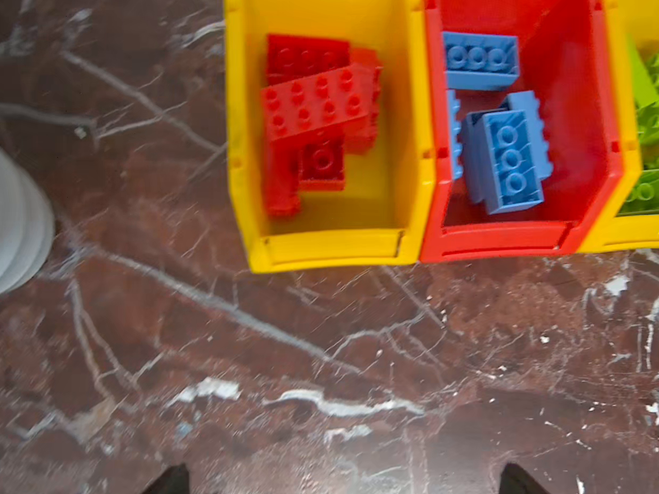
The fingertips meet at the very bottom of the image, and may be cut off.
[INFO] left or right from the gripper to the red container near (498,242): Right
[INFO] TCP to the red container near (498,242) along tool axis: 182mm
